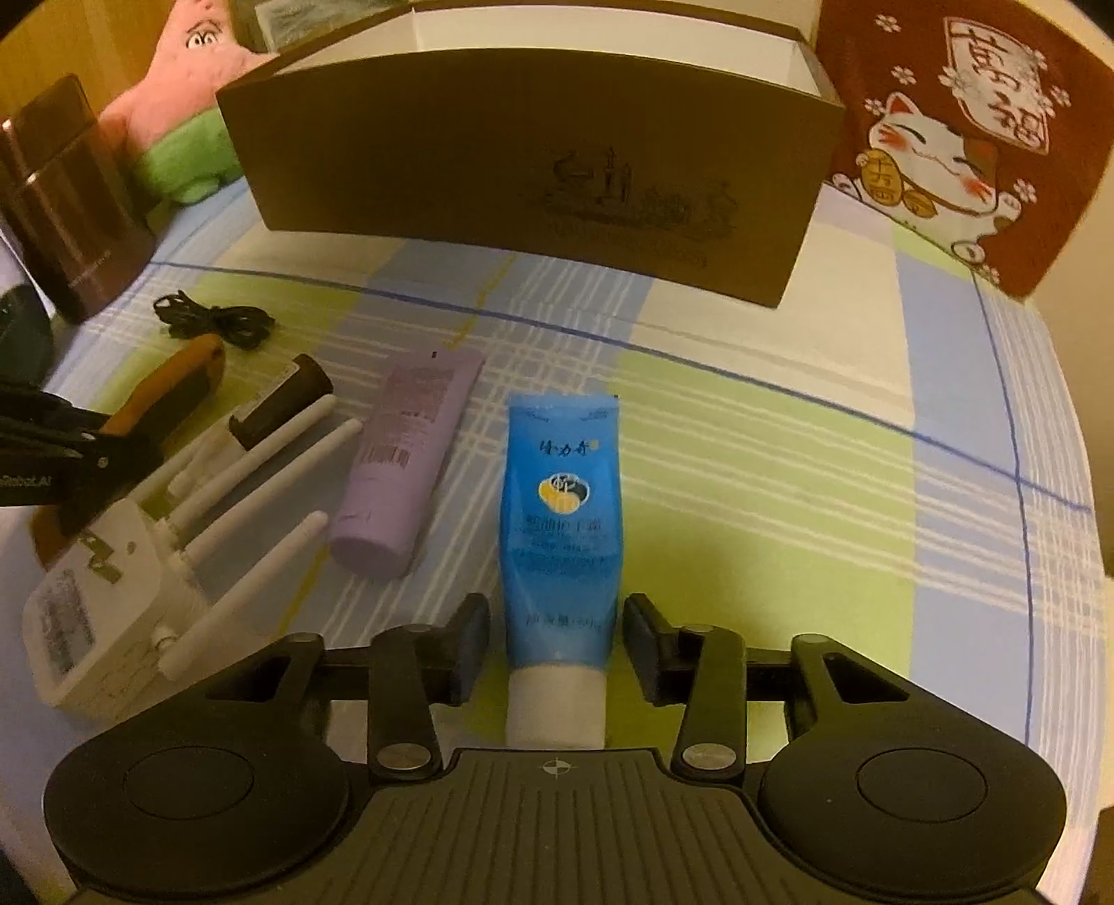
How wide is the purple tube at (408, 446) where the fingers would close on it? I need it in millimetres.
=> 33 mm.
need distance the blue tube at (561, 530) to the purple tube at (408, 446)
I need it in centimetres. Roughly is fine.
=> 7 cm.
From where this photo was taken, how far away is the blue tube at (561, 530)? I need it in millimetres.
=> 135 mm.
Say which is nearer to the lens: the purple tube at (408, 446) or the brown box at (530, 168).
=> The purple tube.
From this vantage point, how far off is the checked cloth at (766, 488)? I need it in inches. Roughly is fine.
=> 8 in.
